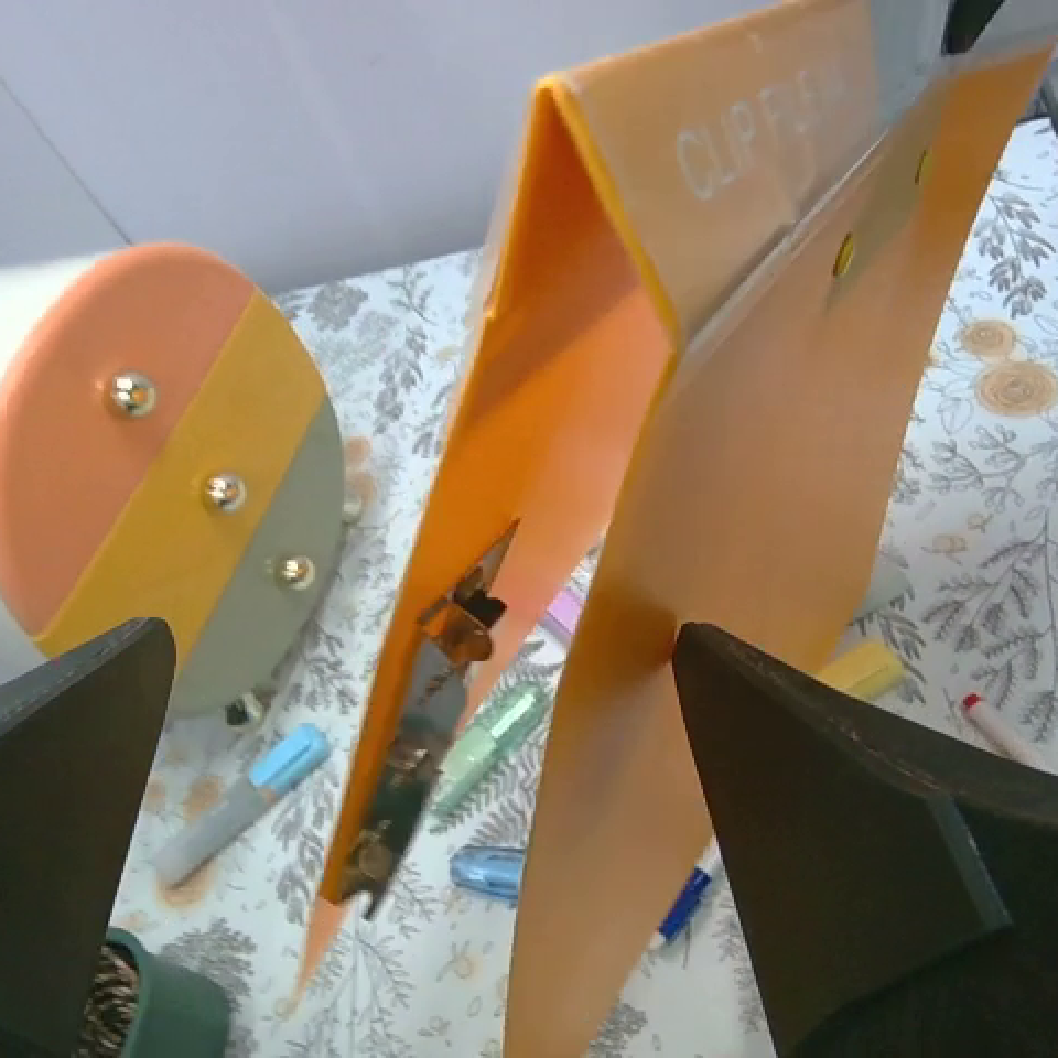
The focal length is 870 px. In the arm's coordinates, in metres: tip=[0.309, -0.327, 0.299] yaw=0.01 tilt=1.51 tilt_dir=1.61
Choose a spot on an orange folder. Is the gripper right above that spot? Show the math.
Orange folder: at (743, 203)
Going straight down, the gripper lands at: (646, 952)
Gap right in the picture ≈ 0.061 m
Gap up in the picture ≈ 0.023 m
Picture right, in the arm's axes = (cos(yaw), sin(yaw)) = (cos(0.01), sin(0.01)) = (1.000, 0.010)
Picture up, in the arm's axes = (-sin(yaw), cos(yaw)) = (-0.010, 1.000)
Move = gap right * picture right + gap up * picture up = 0.061 * (1.000, 0.010) + 0.023 * (-0.010, 1.000) = (0.061, 0.024) m
Target = tip + move = (0.309, -0.327) + (0.061, 0.024) = (0.370, -0.303) m
Length of the move = sqrt(0.061^2 + 0.024^2) = 0.066 m
Lined up (within 0.02 m)? 0.066 >= 0.02, so no
